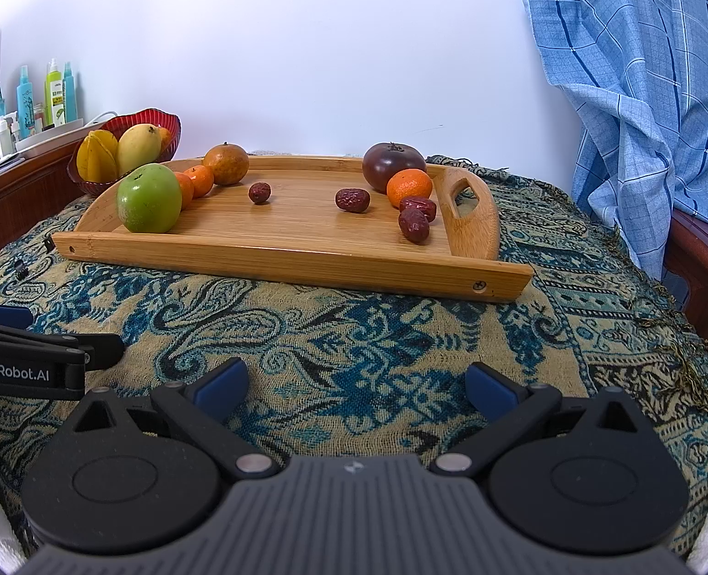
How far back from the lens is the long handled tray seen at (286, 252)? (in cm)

19.1

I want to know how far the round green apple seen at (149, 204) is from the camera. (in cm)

21.7

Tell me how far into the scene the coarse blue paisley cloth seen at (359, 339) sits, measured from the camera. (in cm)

17.1

